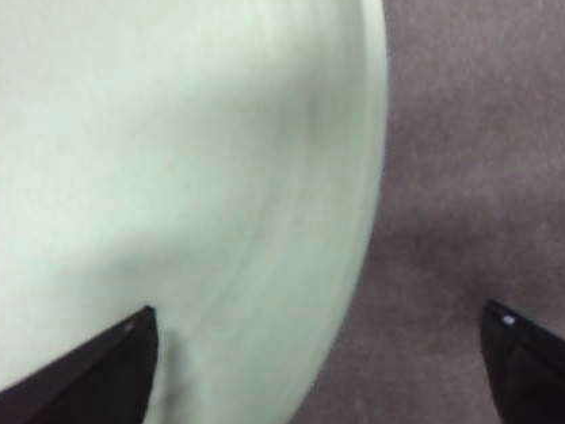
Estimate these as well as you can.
I'd like the distance from the camera to the bare desk located at x=553, y=118.
Roughly 0.257 metres from the viewpoint.
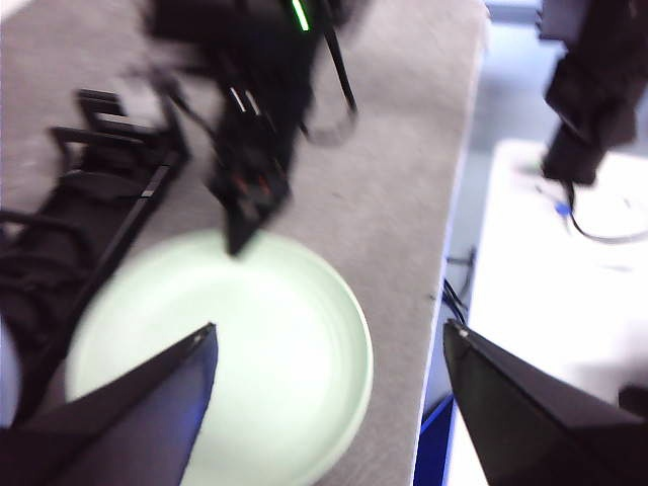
I'd like the distance from the camera to the green plate located at x=274, y=354.
Roughly 0.371 metres from the viewpoint.
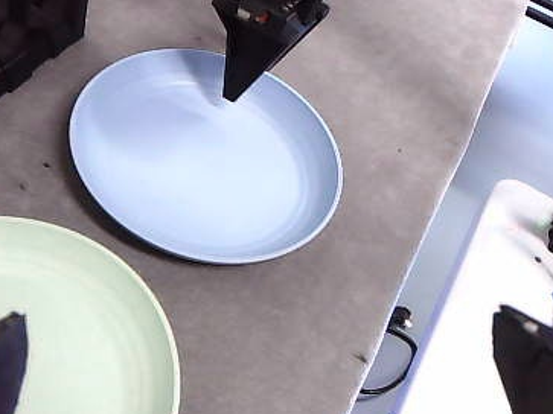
I'd like the distance from the camera to the green plate located at x=67, y=329.
Roughly 0.400 metres from the viewpoint.
